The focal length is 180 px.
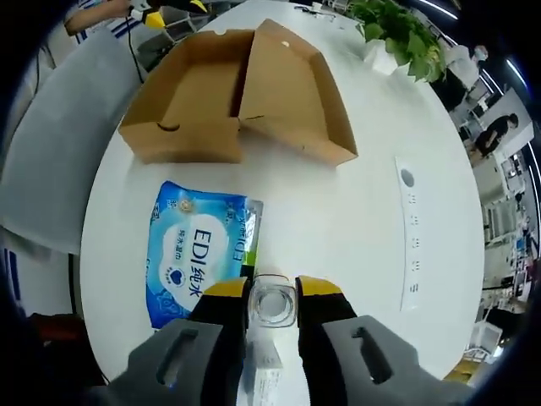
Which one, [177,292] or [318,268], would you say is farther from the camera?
[318,268]

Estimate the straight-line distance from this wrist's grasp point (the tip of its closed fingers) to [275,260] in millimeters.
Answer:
83

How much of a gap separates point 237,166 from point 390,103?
0.440m

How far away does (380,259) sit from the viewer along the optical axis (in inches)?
8.76

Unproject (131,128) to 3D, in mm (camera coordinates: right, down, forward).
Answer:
(-158, -81, 143)

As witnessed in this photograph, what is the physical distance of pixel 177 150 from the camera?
196 millimetres

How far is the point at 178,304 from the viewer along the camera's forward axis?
5.97 inches

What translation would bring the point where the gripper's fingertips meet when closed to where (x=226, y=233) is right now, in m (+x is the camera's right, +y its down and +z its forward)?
(-0.057, -0.021, 0.052)

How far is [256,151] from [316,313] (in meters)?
0.223

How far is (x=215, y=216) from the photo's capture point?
183mm

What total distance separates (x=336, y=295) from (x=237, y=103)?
0.304m

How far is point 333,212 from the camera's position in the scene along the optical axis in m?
0.236

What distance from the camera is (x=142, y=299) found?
6.60 inches

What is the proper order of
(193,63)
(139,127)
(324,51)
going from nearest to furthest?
(139,127)
(193,63)
(324,51)

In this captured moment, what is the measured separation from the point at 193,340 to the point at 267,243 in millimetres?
171

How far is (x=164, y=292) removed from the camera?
0.153 metres

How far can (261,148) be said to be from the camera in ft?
0.829

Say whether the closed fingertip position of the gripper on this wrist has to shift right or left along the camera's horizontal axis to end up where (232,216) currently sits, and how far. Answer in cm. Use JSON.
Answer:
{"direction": "left", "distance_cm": 5.2}

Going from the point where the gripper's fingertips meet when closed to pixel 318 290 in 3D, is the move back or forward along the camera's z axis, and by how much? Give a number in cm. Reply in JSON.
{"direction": "back", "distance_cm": 4.1}

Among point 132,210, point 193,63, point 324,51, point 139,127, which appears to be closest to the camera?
point 139,127

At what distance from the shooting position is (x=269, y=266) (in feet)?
0.676

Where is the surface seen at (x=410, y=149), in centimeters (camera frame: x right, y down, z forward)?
(31.9, -11.7, 30.5)

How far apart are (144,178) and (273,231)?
207 millimetres

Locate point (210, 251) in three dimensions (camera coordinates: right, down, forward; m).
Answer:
(-0.063, 0.053, 0.172)

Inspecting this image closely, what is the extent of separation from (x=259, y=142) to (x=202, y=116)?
4.34 inches

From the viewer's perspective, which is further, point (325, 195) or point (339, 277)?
point (325, 195)

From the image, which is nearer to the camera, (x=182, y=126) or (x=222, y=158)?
(x=182, y=126)
